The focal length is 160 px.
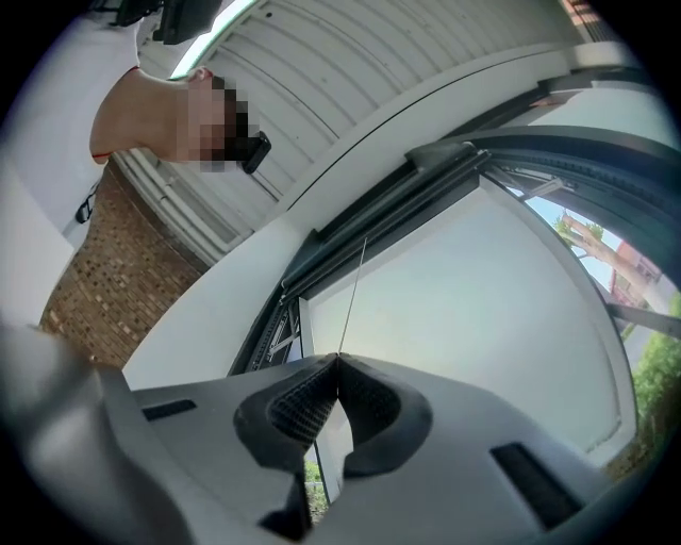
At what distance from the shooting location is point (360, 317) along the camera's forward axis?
0.495 m

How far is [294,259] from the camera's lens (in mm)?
880

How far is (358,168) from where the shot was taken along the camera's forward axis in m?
1.012

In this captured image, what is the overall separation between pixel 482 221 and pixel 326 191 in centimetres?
103.5

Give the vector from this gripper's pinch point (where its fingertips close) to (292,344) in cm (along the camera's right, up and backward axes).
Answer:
(-16.9, -20.2, -43.6)

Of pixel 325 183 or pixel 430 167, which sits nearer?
pixel 430 167

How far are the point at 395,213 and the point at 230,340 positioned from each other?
0.639 m

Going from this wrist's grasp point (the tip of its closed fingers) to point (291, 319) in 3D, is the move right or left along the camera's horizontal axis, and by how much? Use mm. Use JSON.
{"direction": "left", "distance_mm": 179}

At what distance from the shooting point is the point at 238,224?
1.575 meters

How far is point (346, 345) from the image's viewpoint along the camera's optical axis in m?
0.484

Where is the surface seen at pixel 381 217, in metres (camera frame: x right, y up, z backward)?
(0.122, 0.168, -0.460)

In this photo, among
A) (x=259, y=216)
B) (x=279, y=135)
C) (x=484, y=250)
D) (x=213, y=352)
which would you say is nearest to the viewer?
(x=484, y=250)

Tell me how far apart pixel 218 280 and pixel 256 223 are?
128.0cm

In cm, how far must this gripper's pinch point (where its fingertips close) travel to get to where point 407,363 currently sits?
34.1

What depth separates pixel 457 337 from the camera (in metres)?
0.302

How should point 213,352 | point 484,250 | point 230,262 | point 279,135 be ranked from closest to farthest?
point 484,250
point 213,352
point 230,262
point 279,135

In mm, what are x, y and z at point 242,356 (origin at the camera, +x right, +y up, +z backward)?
(-296, -247, -408)

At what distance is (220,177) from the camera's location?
1259 mm

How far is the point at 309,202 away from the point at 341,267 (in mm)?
843

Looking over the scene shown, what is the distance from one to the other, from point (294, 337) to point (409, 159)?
124.5cm

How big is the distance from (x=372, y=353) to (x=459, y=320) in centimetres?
23.9

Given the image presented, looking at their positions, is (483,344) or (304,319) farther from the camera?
(304,319)

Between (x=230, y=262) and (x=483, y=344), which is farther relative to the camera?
(x=230, y=262)

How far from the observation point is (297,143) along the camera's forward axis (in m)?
1.129

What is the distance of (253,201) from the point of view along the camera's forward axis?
56.36 inches

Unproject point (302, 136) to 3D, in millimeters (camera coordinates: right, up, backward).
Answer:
(-322, 1157, -1098)

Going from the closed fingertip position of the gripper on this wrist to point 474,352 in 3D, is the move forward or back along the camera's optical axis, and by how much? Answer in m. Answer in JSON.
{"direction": "forward", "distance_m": 0.159}
